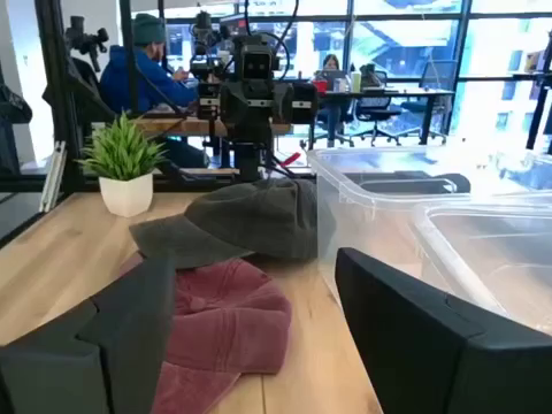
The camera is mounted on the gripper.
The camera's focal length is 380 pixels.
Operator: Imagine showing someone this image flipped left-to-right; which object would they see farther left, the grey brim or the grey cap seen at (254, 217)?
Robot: The grey cap
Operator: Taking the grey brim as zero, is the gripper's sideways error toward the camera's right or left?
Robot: Right
